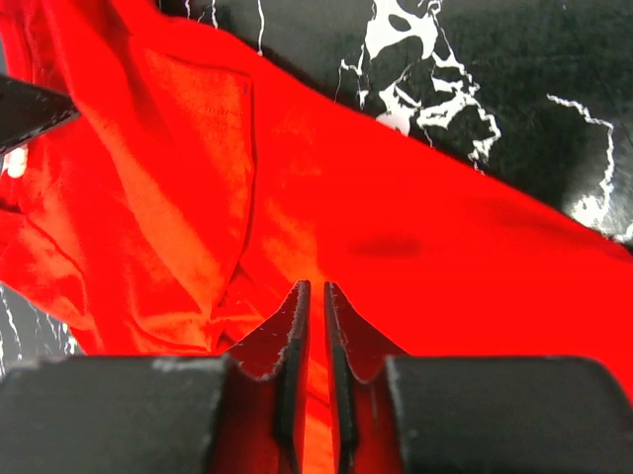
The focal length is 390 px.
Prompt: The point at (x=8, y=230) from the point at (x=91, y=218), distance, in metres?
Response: 0.12 m.

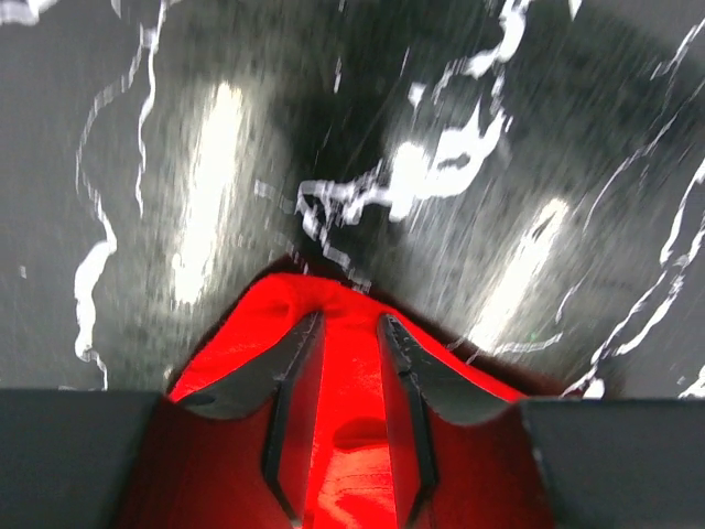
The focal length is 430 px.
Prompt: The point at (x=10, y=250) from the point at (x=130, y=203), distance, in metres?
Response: 0.04 m.

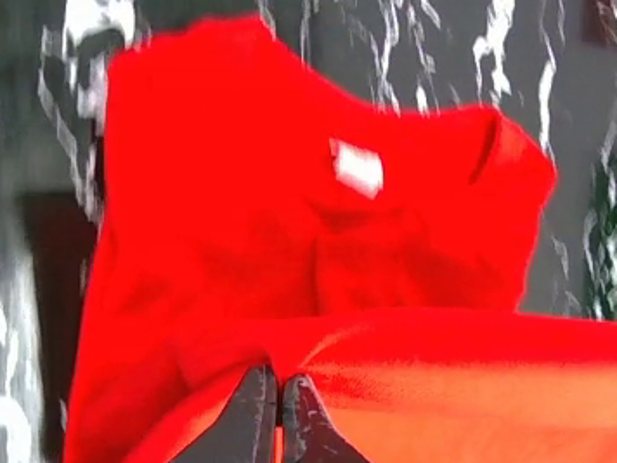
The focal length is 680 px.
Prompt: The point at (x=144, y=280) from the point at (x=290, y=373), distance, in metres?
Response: 0.17 m.

